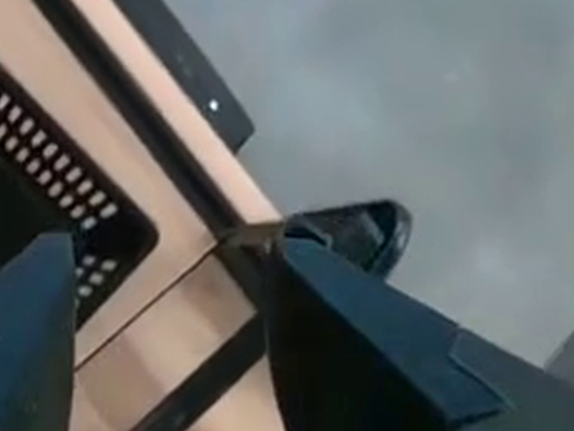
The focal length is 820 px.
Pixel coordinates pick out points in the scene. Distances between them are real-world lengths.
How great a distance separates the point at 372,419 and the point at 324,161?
1393mm

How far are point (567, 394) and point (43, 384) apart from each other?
0.044m

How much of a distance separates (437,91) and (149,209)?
126.0 cm

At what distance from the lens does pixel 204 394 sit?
0.246 metres

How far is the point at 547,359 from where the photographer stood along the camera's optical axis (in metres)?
1.631

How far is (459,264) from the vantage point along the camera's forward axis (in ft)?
5.146

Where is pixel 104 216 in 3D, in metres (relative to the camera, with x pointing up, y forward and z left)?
(-0.001, 0.340, 0.077)

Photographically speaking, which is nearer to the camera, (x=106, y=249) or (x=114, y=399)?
(x=106, y=249)

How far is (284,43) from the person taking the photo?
1.458 meters

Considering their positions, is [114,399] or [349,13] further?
[349,13]

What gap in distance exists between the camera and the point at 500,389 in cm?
7.2

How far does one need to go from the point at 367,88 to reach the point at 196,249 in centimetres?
115.0

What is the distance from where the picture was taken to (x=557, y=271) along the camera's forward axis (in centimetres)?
166.6

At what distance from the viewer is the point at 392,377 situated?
0.247 ft

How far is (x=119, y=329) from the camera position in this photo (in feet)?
1.317

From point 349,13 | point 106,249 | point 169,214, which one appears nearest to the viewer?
point 106,249

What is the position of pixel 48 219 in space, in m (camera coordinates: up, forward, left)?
(-0.003, 0.364, 0.109)

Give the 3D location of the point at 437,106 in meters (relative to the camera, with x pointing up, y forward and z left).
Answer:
(0.204, 1.588, -0.266)

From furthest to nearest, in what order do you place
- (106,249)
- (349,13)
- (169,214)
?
(349,13), (169,214), (106,249)

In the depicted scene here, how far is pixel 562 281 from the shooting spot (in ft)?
5.474

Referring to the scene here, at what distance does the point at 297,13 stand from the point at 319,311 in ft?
4.714

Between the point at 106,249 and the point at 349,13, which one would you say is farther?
the point at 349,13

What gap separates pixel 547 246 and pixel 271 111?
590 millimetres
